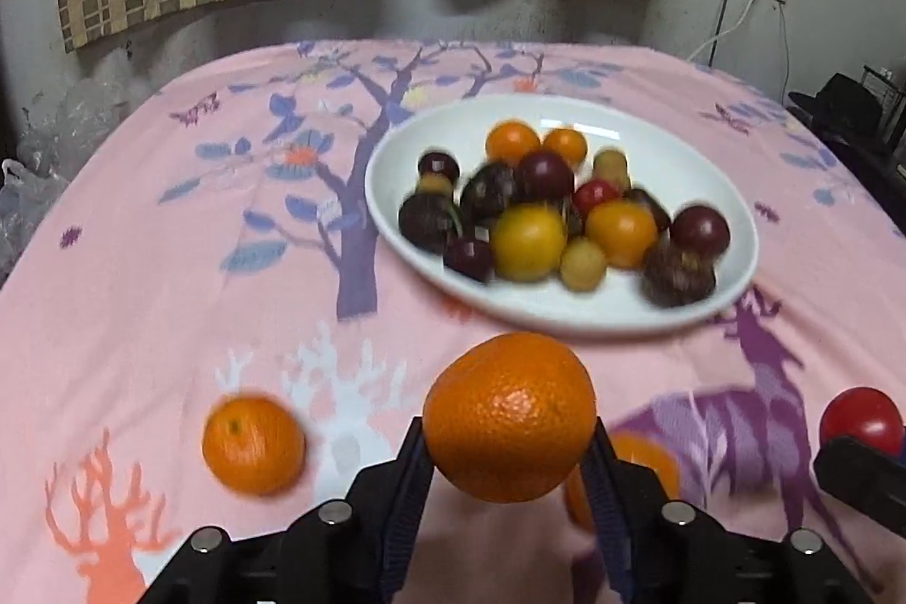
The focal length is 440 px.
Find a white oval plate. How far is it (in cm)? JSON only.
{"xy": [680, 178], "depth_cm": 31.5}
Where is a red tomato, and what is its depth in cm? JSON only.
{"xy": [596, 191], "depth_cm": 25.7}
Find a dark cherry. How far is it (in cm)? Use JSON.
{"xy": [699, 230], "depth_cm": 23.5}
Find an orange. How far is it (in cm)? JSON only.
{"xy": [509, 413], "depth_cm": 9.6}
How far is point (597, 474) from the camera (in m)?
0.100
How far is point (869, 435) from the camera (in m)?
0.093
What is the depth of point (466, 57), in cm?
44.5
